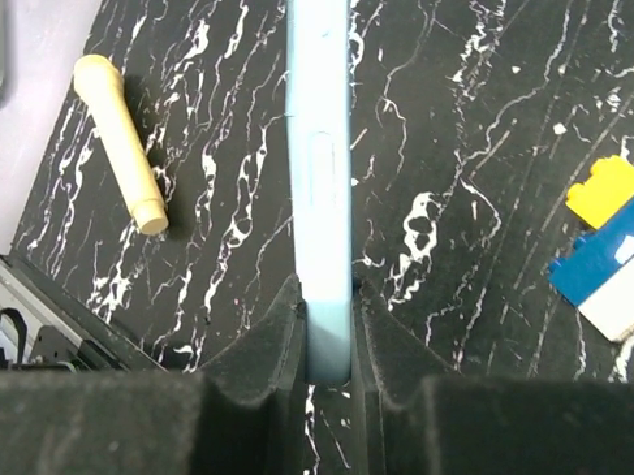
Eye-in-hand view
Prompt: What is the depth value of the surface at x=535, y=219? Answer in a sentence.
Response: The surface at x=535, y=219 sits 0.277 m from the camera.

Prompt: Say the depth of the surface at x=263, y=20. Answer in a sentence.
Response: The picture puts the surface at x=263, y=20 at a depth of 0.449 m.

Prompt: Depth to the surface at x=139, y=57, please. Answer in a sentence.
Response: The surface at x=139, y=57 sits 0.563 m from the camera.

Prompt: whether the surface at x=491, y=37 is farther from the viewer than the surface at x=331, y=67
Response: Yes.

Prompt: Taking depth into account, what's the distance between the surface at x=263, y=20 and the surface at x=606, y=24? Answer in a sentence.
Response: The actual distance between the surface at x=263, y=20 and the surface at x=606, y=24 is close to 0.283 m.

Prompt: Find the distance between the surface at x=606, y=24 and the camera. Answer in a sentence.
Response: Seen from the camera, the surface at x=606, y=24 lies at a depth of 0.273 m.

Prompt: Camera-to-surface at x=318, y=230 range? Answer in a sentence.
Response: The surface at x=318, y=230 has a depth from the camera of 0.116 m.

Prompt: Estimate the true distance between the surface at x=318, y=230 and the surface at x=491, y=37. Answer in a sentence.
Response: Taking depth into account, the surface at x=318, y=230 and the surface at x=491, y=37 are 0.258 m apart.

